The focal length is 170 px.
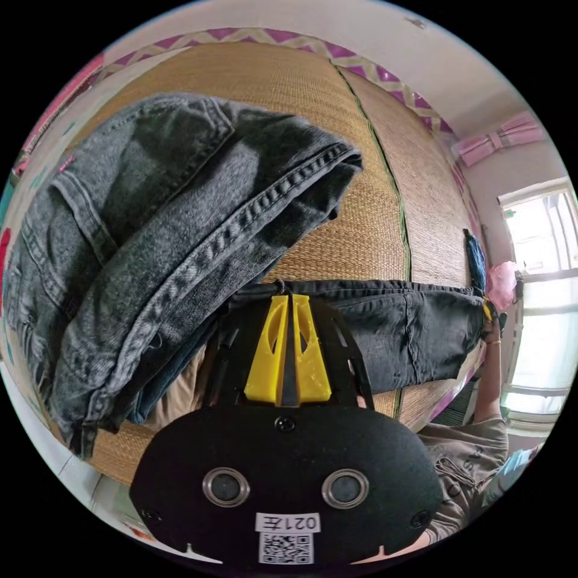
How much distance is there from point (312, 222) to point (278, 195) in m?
0.056

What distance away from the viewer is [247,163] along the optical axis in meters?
0.108

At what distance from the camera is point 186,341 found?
0.164m

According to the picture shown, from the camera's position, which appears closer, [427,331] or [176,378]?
[176,378]

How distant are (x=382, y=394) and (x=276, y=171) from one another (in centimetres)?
47.5

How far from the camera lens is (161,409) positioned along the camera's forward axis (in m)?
0.156

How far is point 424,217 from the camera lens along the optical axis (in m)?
0.447

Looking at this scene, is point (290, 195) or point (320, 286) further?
point (320, 286)

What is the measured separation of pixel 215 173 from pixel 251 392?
0.132 metres

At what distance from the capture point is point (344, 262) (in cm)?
30.5

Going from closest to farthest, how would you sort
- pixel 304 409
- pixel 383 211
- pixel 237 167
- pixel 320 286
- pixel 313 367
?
pixel 304 409
pixel 313 367
pixel 237 167
pixel 320 286
pixel 383 211

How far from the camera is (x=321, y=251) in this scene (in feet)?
0.959

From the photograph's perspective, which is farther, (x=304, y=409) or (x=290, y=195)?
(x=290, y=195)

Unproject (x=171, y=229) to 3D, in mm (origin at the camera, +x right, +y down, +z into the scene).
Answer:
(-66, -37, 77)

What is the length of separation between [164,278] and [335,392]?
10.2cm

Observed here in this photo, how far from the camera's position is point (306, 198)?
157 millimetres

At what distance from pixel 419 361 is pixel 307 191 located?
20.48 inches

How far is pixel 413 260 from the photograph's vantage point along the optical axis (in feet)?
1.285

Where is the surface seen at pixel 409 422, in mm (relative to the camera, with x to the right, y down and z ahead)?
(414, 441, 399)

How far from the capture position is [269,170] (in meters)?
0.120

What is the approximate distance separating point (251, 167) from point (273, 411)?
15.6 centimetres

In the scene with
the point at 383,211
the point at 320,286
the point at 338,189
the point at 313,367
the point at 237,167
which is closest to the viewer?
the point at 313,367

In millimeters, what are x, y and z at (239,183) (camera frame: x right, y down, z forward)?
(-37, -81, 105)
